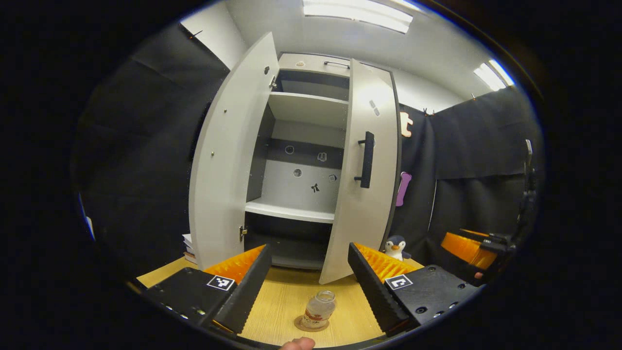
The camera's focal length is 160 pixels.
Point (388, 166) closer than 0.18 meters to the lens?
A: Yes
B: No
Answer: B
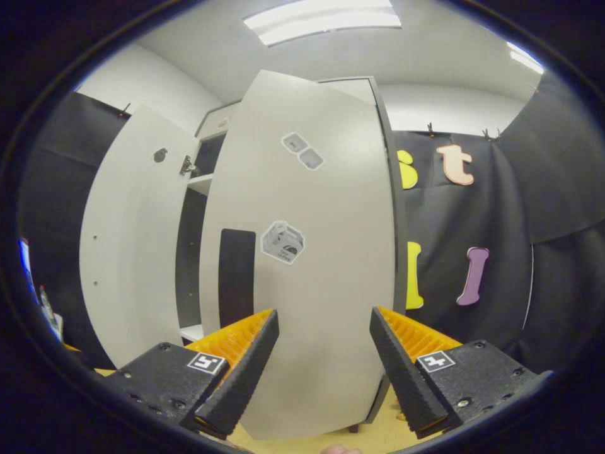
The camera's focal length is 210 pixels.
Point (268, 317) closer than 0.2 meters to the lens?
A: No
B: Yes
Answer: B
